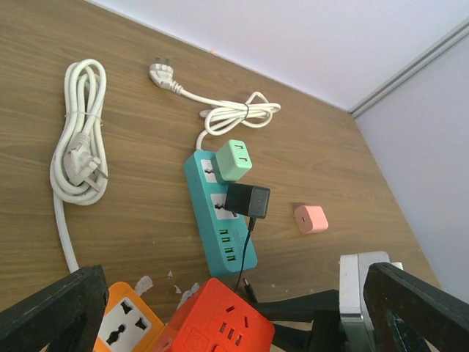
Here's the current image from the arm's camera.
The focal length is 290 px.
Scanning the image from left to right, would you reach the plug located at column 80, row 164 before or after the gripper? -> before
Hit the plug located at column 80, row 164 sideways toward the farthest side edge of the frame. Which way is that, right or left? -> right
